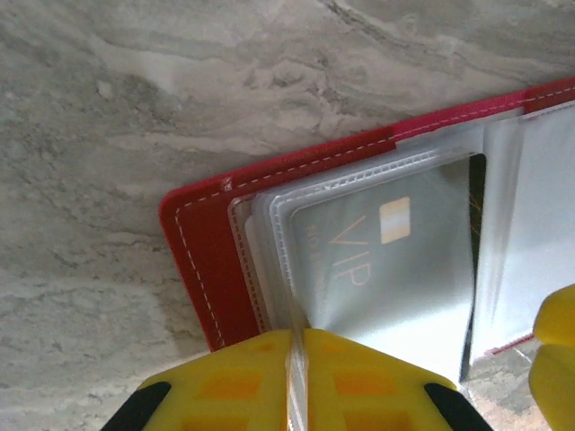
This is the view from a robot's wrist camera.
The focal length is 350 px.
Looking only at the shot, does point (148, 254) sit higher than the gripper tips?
Yes.
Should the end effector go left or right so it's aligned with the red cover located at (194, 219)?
Left.
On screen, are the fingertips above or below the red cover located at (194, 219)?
Below.
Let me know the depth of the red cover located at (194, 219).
76 millimeters.
